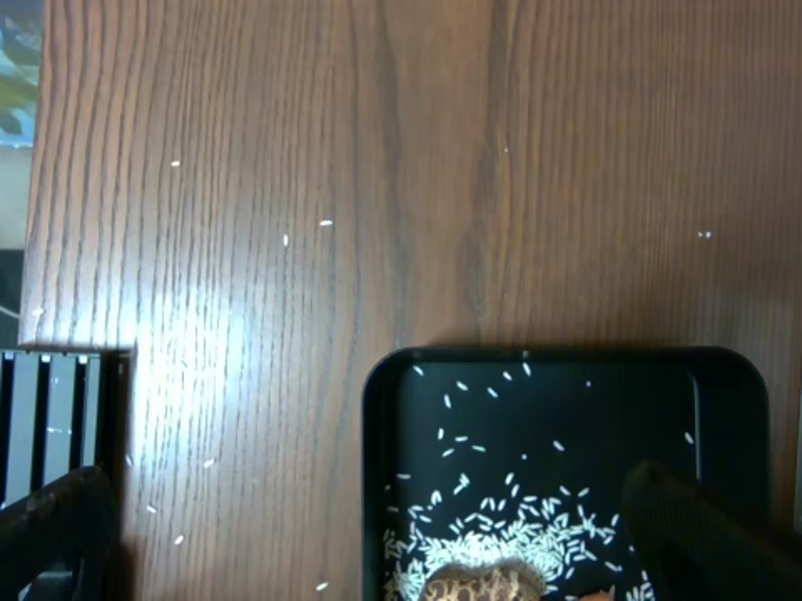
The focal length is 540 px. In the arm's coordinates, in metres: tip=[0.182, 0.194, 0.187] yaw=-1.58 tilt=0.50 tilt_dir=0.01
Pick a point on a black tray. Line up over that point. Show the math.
Black tray: at (609, 401)
Spot straight below the gripper: (369, 388)
Gap right in the picture ≈ 0.127 m
Gap up in the picture ≈ -0.009 m
Picture right, in the arm's axes = (cos(yaw), sin(yaw)) = (cos(-1.58), sin(-1.58)) = (-0.009, -1.000)
Picture up, in the arm's axes = (-sin(yaw), cos(yaw)) = (1.000, -0.009)
Move = gap right × picture right + gap up × picture up = 0.127 × (-0.009, -1.000) + (-0.009) × (1.000, -0.009) = (-0.010, -0.127) m
Target = tip + move = (0.182, 0.194) + (-0.010, -0.127) = (0.172, 0.067) m
Length of the move = √((-0.010)² + (-0.127)²) = 0.127 m
Lined up before moving (within 0.02 m)? 0.127 ≥ 0.02, so no
